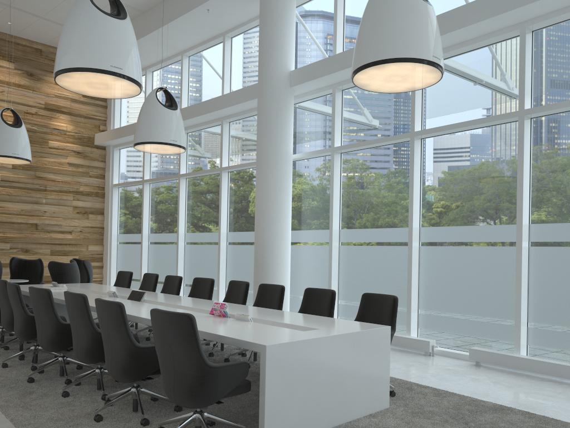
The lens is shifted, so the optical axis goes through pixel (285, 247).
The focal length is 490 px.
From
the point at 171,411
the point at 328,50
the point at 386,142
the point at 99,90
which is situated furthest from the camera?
the point at 328,50

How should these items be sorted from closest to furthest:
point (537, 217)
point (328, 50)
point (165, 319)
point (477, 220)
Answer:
point (165, 319) < point (537, 217) < point (477, 220) < point (328, 50)

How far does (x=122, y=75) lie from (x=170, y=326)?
2.92 m

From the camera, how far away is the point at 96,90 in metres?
5.35

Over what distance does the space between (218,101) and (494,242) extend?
631 cm

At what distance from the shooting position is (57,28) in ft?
39.4

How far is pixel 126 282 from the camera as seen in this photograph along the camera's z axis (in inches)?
356

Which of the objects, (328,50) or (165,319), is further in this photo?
(328,50)

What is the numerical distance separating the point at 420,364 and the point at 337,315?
241cm

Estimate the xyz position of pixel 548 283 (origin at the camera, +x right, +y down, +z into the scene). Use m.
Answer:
(3.18, 0.42, 5.96)

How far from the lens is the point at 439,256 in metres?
7.09

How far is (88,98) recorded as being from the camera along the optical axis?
45.0 feet

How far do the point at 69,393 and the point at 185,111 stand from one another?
7.86 m

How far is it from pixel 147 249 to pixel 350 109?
23.0 ft

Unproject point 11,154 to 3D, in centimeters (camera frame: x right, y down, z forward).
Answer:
(-526, -181, 951)

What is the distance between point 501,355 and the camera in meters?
5.99

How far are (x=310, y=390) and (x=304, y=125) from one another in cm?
645

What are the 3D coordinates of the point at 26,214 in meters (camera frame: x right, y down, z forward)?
(-6.66, -0.87, 12.71)

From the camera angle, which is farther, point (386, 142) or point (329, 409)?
point (386, 142)

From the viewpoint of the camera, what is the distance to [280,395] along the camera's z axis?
3.49 meters

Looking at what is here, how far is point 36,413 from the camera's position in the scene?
406cm

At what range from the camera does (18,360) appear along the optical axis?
5.95 meters

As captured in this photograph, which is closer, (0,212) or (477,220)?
(477,220)
